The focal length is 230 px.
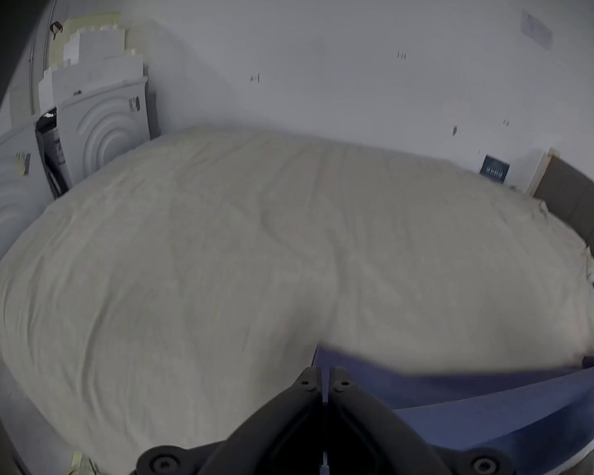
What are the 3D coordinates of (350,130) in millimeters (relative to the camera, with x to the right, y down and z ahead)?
(239, -520, 1030)

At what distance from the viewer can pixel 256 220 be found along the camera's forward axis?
1.349ft

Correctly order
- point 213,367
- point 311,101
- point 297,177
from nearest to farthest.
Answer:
point 213,367 → point 297,177 → point 311,101

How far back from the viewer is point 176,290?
0.282 m

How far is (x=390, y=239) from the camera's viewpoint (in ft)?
1.282

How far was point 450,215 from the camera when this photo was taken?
1.615 feet

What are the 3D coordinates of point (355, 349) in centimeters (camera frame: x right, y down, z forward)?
(6.2, 12.3, 23.0)

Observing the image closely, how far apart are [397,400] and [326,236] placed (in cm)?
26.9

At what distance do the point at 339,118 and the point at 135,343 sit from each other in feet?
3.650

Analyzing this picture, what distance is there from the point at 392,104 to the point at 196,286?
1076 millimetres

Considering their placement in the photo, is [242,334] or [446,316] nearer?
[242,334]

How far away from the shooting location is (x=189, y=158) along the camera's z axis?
675mm

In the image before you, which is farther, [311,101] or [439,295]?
[311,101]

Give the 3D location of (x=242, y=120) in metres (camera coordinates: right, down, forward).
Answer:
(-0.286, -0.603, 1.100)

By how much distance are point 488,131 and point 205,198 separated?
126.2 cm

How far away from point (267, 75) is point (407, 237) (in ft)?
3.308

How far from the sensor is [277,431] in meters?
0.055

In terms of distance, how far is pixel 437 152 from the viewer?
97.8 cm

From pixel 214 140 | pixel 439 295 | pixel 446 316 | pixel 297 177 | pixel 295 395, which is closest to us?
pixel 295 395

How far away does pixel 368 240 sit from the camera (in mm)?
384

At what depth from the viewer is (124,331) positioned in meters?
0.225

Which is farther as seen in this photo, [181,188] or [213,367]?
[181,188]

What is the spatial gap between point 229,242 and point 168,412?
0.254 meters
